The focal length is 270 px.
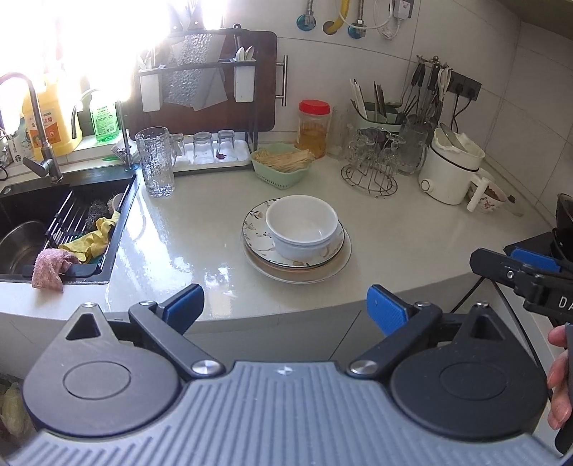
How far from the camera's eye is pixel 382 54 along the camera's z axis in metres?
0.70

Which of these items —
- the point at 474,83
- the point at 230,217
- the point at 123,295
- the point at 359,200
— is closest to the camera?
the point at 123,295

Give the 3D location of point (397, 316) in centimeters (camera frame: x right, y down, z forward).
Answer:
(4.8, 3.9, 10.4)

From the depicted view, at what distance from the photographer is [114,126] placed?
71.1cm

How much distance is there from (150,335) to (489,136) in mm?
1493

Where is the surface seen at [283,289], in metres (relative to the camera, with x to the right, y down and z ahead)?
(-0.004, 0.108, 0.442)

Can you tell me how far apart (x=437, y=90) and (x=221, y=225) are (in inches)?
30.81

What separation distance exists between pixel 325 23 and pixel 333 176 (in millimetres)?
466

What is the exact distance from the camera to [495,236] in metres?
0.62

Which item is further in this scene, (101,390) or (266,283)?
(266,283)

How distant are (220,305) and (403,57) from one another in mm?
905

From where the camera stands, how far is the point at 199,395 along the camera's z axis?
4.8cm

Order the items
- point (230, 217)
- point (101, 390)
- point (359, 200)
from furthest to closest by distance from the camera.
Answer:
point (359, 200) → point (230, 217) → point (101, 390)

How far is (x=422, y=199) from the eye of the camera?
0.70m

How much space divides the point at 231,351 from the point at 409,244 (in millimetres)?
438

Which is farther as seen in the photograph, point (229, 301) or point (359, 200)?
point (359, 200)

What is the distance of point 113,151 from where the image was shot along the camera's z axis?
0.69 metres

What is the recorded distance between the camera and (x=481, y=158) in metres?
0.59

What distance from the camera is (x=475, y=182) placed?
0.62 m

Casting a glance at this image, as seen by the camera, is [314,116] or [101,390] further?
[314,116]

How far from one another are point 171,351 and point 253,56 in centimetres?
64.1

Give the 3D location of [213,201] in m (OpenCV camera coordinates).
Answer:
(-0.165, -0.053, 0.597)

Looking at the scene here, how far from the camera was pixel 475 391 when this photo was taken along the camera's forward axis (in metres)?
0.04
